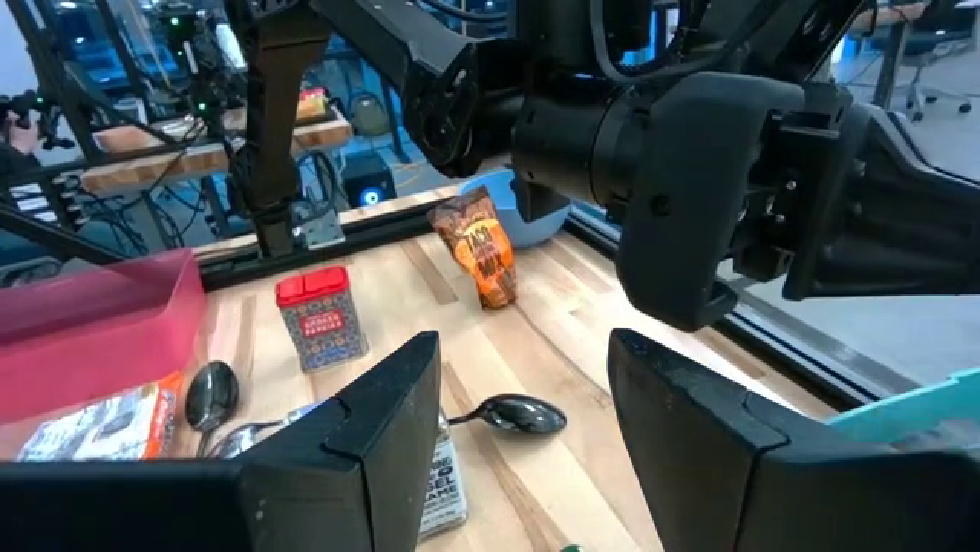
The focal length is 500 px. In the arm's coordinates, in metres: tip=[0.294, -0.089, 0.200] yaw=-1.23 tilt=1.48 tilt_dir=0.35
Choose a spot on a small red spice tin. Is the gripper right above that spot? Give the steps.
Small red spice tin: pixel (317, 319)
Going straight down, the gripper lands: below the image
Gap right in the image ≈ -0.191 m
Gap up in the image ≈ 0.299 m
Image right, in the arm's axes = (cos(yaw), sin(yaw)) = (cos(-1.23), sin(-1.23)) = (0.334, -0.942)
Image up, in the arm's axes = (-sin(yaw), cos(yaw)) = (0.942, 0.334)
Move = gap right * image right + gap up * image up = -0.191 * (0.334, -0.942) + 0.299 * (0.942, 0.334) = (0.218, 0.280) m
New position = tip + move = (0.294, -0.089) + (0.218, 0.280) = (0.512, 0.191) m
Distance to move = sqrt(0.218^2 + 0.280^2) = 0.355 m
Lined up (within 0.02 m)? 0.355 >= 0.02, so no
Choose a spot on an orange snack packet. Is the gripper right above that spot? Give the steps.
Orange snack packet: pixel (480, 244)
Going straight down, the gripper lands: below the image
Gap right in the image ≈ -0.039 m
Gap up in the image ≈ 0.383 m
Image right, in the arm's axes = (cos(yaw), sin(yaw)) = (cos(-1.23), sin(-1.23)) = (0.334, -0.942)
Image up, in the arm's axes = (-sin(yaw), cos(yaw)) = (0.942, 0.334)
Move = gap right * image right + gap up * image up = -0.039 * (0.334, -0.942) + 0.383 * (0.942, 0.334) = (0.348, 0.165) m
New position = tip + move = (0.294, -0.089) + (0.348, 0.165) = (0.642, 0.076) m
Distance to move = sqrt(0.348^2 + 0.165^2) = 0.385 m
Lined up (within 0.02 m)? 0.385 >= 0.02, so no
